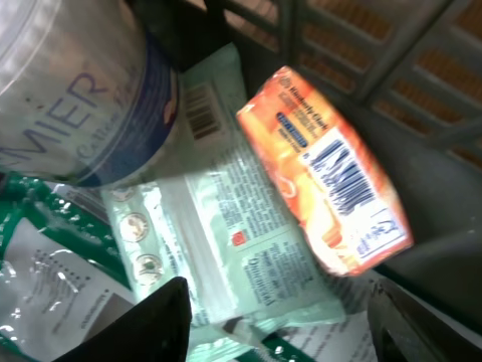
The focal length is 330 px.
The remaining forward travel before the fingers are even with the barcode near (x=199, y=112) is seventy-four millimetres.
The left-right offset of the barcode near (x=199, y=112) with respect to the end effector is thirty-four millimetres left.
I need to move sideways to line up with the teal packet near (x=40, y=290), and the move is one hundred sixteen millimetres left.
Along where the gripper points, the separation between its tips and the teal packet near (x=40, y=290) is forty-eight millimetres.
